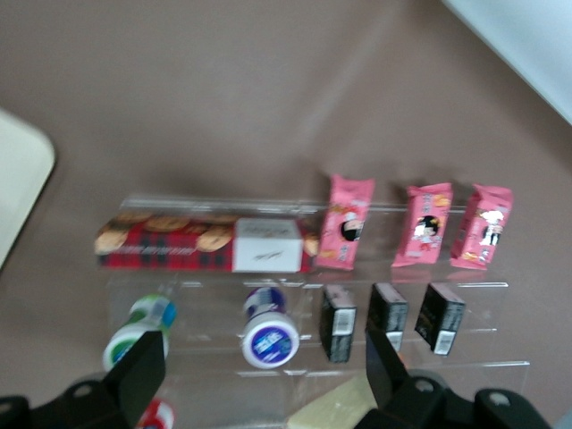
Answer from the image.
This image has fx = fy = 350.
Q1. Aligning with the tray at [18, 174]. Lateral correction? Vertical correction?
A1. About 33.6 centimeters left and 6.8 centimeters up.

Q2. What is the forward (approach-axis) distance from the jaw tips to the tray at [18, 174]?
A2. Roughly 28.7 centimeters ahead of the tips.

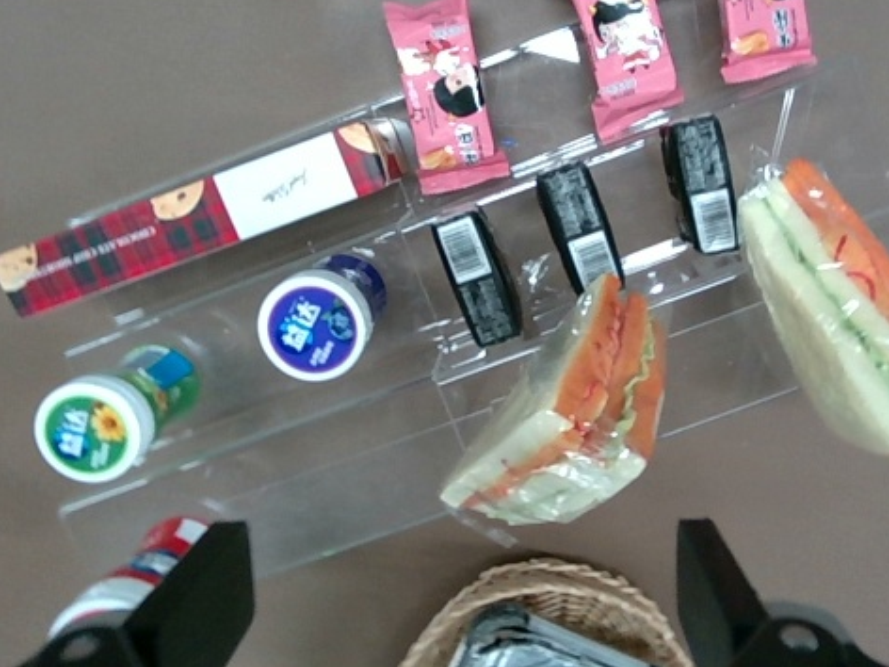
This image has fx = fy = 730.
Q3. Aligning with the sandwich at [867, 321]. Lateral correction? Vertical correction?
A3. About 16.2 centimeters right and 1.4 centimeters up.

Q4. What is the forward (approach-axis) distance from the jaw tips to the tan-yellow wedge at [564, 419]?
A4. Roughly 13.2 centimeters ahead of the tips.

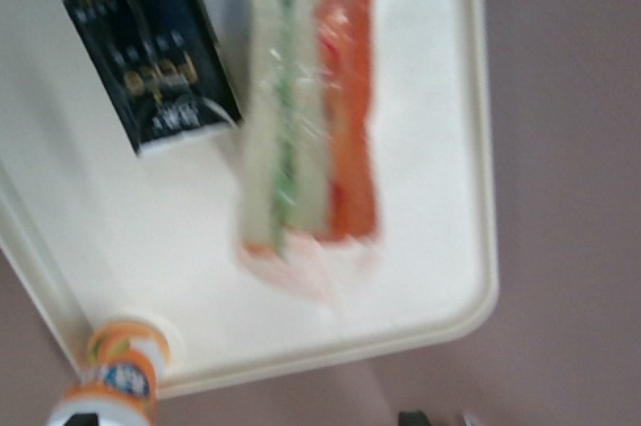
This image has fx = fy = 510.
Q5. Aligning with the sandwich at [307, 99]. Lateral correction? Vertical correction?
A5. About 1.8 centimeters right and 10.3 centimeters up.

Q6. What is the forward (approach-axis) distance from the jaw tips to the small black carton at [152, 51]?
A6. Roughly 7.5 centimeters ahead of the tips.

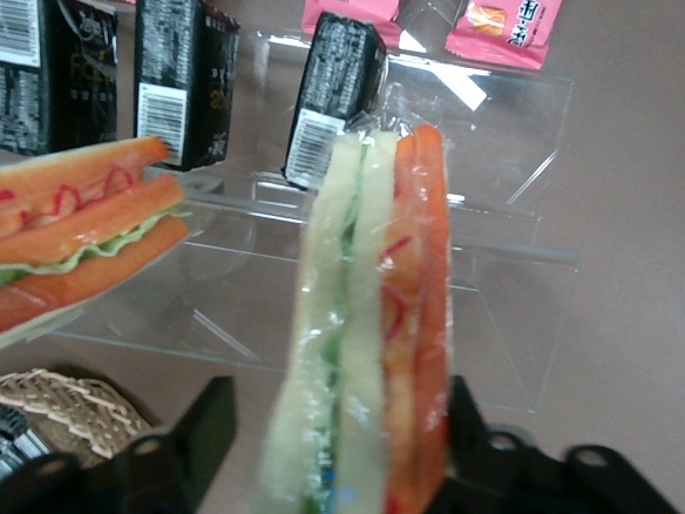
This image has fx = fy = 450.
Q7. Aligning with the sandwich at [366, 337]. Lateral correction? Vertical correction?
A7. About 0.9 centimeters right and 2.5 centimeters up.

